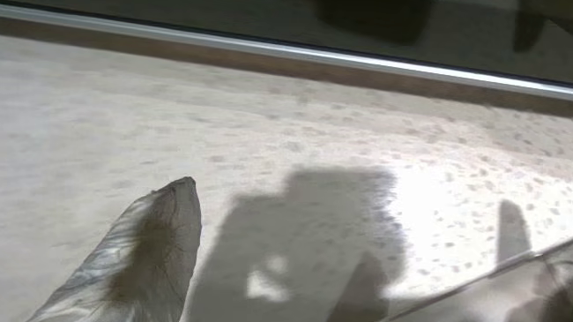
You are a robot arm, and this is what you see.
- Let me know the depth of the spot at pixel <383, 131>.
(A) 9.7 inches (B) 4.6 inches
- A
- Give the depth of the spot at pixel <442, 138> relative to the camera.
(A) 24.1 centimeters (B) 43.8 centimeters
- A
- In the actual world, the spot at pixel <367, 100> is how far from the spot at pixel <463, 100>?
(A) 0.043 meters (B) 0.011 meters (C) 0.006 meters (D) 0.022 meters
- A
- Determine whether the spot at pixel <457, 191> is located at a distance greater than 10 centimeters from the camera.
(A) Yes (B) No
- A
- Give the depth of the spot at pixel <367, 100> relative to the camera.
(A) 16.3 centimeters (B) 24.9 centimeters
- B
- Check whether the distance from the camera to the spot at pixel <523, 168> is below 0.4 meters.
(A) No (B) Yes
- B
